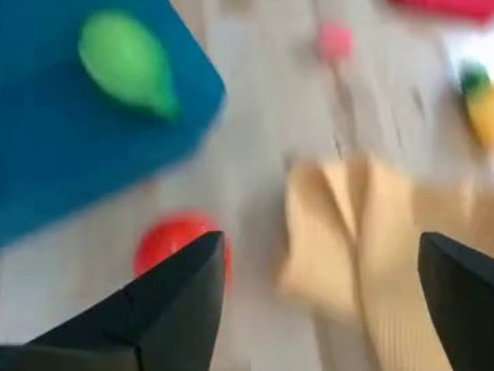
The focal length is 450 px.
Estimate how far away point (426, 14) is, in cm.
42.1
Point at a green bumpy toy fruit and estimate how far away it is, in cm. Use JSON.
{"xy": [124, 56], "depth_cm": 27.1}
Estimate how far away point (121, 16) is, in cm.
28.4
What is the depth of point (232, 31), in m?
0.357
